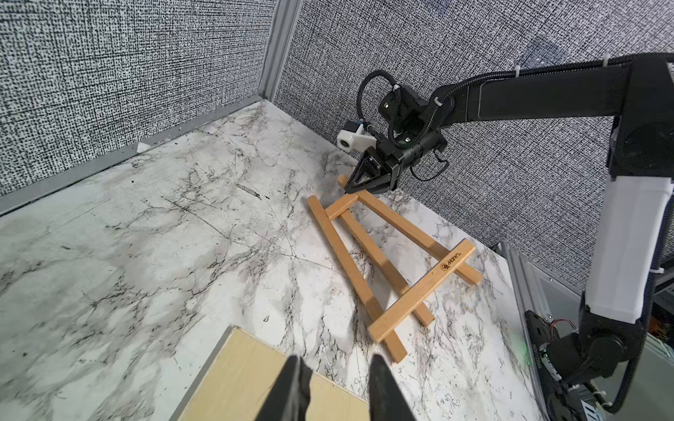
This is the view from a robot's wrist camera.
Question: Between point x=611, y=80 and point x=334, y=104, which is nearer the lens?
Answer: Point x=611, y=80.

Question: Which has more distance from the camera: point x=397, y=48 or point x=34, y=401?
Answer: Point x=397, y=48.

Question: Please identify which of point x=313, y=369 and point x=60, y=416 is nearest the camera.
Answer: Point x=60, y=416.

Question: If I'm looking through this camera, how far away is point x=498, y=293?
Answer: 0.579 metres.

